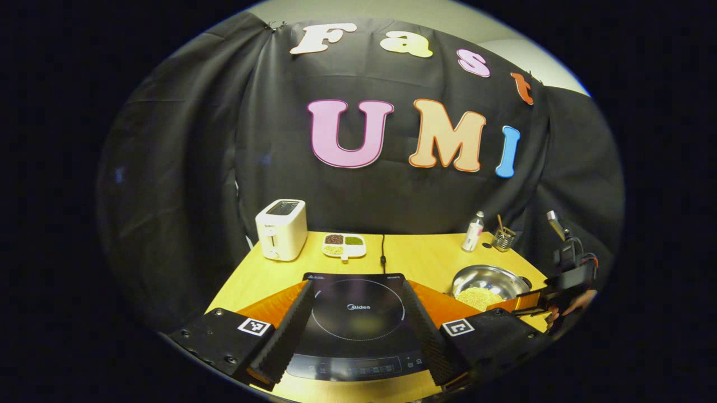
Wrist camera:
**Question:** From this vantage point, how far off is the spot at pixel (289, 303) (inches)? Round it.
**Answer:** around 4 in

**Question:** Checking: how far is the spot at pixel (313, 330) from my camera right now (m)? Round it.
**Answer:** around 0.25 m

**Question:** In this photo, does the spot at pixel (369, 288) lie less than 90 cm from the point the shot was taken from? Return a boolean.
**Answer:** true

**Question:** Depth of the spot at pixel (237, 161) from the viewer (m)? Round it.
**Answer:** around 0.62 m

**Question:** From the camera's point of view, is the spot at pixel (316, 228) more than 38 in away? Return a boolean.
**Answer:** false

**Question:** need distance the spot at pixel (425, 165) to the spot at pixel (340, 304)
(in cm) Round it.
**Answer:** around 59 cm

